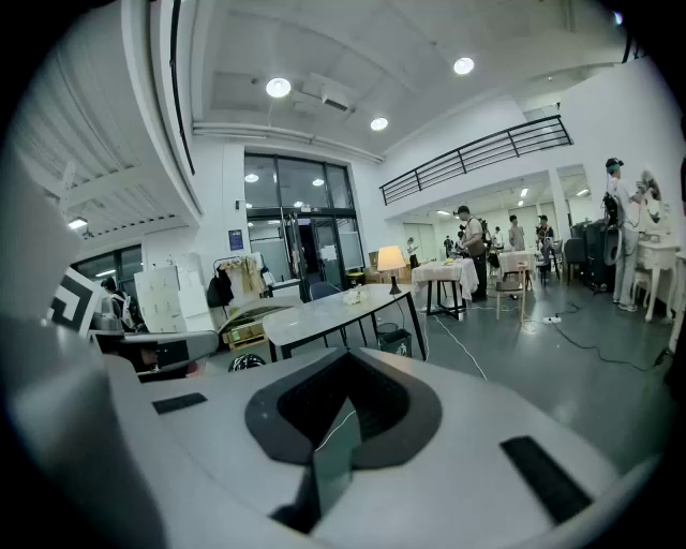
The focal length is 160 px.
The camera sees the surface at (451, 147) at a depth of 3.53 m.
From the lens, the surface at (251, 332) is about 2.25 m away.
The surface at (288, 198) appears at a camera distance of 4.23 m.
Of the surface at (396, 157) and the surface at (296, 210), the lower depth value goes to the surface at (296, 210).
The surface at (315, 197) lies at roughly 4.72 m from the camera.
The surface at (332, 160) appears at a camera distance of 4.87 m.
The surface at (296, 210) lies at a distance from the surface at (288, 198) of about 0.44 m.
